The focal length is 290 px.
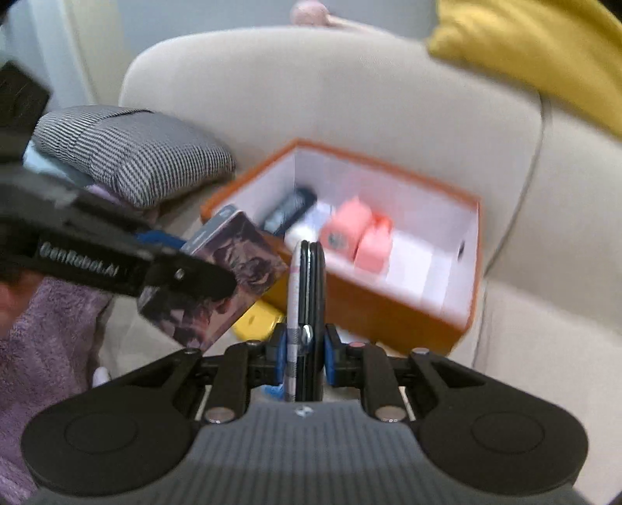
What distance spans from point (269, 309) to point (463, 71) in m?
0.452

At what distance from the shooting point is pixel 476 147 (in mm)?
367

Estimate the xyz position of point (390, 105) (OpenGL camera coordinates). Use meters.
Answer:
(0.119, 0.255, -0.398)

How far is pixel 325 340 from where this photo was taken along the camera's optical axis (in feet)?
0.417

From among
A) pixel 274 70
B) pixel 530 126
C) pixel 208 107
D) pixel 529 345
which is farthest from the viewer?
pixel 208 107

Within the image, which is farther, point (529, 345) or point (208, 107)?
point (208, 107)

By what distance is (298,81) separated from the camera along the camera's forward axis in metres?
0.446

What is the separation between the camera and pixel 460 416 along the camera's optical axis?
0.053 meters

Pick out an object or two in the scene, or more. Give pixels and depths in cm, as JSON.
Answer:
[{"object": "thin flat case", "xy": [306, 279], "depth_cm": 14.1}, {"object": "orange box", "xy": [369, 311], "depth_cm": 32.4}, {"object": "grey striped cushion", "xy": [131, 155], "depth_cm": 37.2}]

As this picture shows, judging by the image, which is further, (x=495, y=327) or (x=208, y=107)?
(x=208, y=107)

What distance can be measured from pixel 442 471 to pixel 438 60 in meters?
0.496

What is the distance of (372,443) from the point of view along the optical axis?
0.159ft

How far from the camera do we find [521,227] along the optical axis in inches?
15.11

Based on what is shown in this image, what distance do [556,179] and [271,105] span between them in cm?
50.6

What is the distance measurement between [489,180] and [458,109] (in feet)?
0.382

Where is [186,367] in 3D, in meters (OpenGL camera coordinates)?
(-0.038, -0.029, -0.080)

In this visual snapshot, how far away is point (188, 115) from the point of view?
0.578 m

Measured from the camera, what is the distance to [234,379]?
0.245 ft
